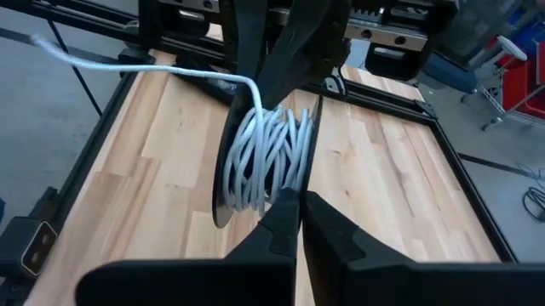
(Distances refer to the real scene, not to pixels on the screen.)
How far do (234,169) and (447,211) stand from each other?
58.8cm

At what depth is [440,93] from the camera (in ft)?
9.36

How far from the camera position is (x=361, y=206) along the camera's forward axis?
488 millimetres

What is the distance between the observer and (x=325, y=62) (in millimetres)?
172

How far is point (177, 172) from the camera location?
0.41 m

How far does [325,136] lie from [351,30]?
0.41m

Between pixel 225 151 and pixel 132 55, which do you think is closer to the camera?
pixel 225 151

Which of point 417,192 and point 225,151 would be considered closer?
point 225,151

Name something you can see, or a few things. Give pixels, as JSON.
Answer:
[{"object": "wound cords", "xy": [271, 157]}]

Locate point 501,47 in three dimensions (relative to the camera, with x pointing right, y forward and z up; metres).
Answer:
(1.665, 1.994, 0.786)

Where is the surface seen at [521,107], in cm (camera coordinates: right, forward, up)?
(227.7, 251.1, 43.3)

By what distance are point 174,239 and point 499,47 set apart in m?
2.68

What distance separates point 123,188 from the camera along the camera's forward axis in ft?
1.20

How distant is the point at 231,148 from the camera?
0.12 m

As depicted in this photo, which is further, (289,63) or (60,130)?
(60,130)

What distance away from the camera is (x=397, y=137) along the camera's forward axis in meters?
0.66

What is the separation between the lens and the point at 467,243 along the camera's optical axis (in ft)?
1.71

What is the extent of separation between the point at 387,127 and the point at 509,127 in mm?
3176
